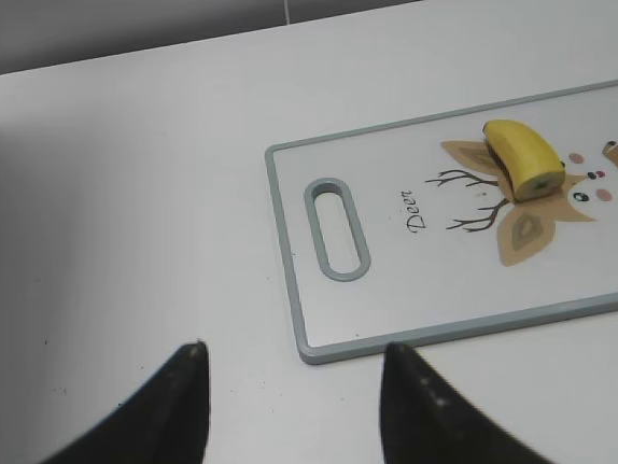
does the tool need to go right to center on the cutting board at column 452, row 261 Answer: Yes.
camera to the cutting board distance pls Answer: Relative to the camera, the cutting board sits at a depth of 39.3 centimeters.
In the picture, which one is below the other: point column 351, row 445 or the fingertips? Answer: Point column 351, row 445 appears below the fingertips in the picture.
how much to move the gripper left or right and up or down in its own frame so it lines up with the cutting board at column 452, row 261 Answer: The in-plane displacement from the gripper axis to the cutting board at column 452, row 261 amounts to 12.1 centimeters to the right and 7.8 centimeters down.
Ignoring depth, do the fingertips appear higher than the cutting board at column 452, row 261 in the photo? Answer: No.
